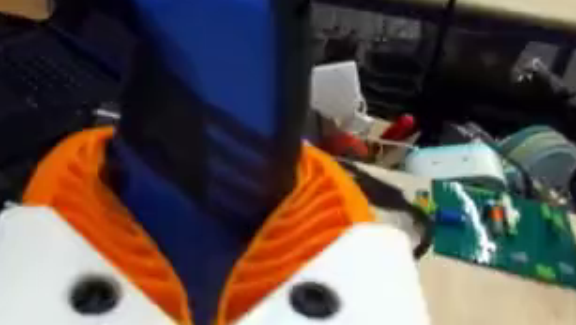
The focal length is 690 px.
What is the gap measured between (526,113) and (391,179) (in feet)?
5.01

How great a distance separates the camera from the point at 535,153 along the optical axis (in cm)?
109.7

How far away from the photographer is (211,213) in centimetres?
16.9

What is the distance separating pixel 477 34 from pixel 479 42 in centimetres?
2.9

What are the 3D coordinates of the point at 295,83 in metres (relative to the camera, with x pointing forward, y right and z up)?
(0.156, 0.001, 0.018)

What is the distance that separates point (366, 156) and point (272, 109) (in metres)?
0.90

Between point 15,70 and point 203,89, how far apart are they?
91.4 cm

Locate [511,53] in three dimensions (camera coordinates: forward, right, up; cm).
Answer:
(262.8, 79.8, 40.1)

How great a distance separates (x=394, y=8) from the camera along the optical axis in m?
2.21

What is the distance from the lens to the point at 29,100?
0.91m

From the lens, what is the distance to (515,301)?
0.74 m

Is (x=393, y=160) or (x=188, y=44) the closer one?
(x=188, y=44)

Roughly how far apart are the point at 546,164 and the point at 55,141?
0.72 metres

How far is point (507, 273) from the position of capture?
775 millimetres

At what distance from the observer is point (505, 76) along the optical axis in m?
2.56

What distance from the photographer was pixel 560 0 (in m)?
2.40

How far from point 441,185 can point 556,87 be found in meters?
1.79

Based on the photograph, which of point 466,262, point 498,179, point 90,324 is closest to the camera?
point 90,324

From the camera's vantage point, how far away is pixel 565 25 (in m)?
2.20

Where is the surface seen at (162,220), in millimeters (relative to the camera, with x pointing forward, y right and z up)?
(170, -32, -15)

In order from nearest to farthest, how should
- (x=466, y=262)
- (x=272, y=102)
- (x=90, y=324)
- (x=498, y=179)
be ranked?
(x=90, y=324)
(x=272, y=102)
(x=466, y=262)
(x=498, y=179)

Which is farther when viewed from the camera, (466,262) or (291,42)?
(466,262)
